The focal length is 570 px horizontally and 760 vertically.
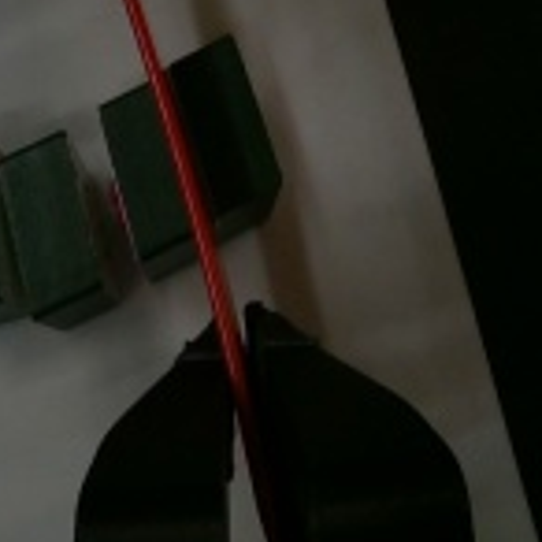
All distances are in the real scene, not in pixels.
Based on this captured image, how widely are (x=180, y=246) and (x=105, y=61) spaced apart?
0.248ft

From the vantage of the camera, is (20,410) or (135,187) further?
(20,410)

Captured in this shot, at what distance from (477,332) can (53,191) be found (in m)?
0.146

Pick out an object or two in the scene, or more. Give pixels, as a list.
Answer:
- knife (139, 35)

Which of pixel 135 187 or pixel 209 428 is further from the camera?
pixel 135 187

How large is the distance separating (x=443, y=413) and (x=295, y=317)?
5.6 cm

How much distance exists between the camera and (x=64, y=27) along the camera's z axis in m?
0.206

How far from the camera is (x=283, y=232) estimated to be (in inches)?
8.05

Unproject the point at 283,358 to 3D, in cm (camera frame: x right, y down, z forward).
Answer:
(0.2, 1.2, 10.6)

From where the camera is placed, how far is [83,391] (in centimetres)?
19.4

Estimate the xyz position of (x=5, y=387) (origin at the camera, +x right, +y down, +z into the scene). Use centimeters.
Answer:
(-9.2, 3.1, 19.1)

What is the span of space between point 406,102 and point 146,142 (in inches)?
4.03

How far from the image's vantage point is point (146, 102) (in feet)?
0.537

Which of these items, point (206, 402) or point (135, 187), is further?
point (135, 187)

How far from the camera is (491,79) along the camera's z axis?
218mm

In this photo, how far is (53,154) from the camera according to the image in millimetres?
165

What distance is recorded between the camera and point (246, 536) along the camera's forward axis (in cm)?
19.2

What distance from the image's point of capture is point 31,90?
0.666ft
